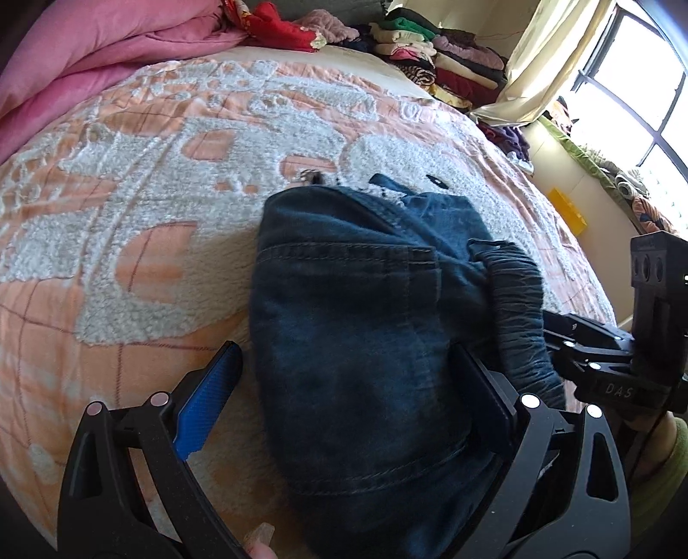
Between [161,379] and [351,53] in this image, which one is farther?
[351,53]

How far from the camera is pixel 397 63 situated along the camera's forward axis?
3.921ft

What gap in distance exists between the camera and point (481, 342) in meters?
0.10

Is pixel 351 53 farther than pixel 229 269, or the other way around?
pixel 351 53

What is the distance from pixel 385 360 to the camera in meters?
0.09

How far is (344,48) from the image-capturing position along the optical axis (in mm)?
1060

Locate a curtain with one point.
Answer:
[546,56]

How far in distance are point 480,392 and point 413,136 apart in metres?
0.37

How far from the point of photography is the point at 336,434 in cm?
7.7

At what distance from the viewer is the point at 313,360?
0.295 ft

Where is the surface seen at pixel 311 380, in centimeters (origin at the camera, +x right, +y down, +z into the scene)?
(-1.1, 3.7, 8.6)

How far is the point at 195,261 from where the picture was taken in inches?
5.00

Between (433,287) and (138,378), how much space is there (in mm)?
135

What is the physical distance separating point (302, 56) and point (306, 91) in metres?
0.55

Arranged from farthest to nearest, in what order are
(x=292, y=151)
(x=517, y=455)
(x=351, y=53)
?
(x=351, y=53) → (x=292, y=151) → (x=517, y=455)

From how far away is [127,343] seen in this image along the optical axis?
0.292 ft

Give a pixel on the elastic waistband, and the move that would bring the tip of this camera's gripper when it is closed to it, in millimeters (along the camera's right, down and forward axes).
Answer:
(516, 301), offset (81, -22, -26)

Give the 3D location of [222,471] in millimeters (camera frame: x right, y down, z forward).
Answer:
(-50, 82, 79)

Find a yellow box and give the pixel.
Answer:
[568,211]

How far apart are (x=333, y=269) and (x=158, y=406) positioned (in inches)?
3.21
